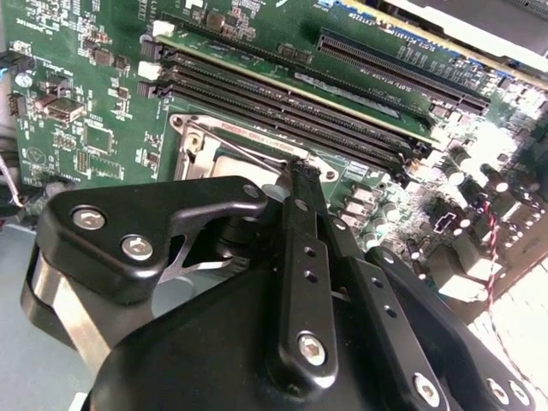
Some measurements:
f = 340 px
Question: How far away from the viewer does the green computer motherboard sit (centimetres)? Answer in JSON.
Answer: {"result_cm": 15.9}

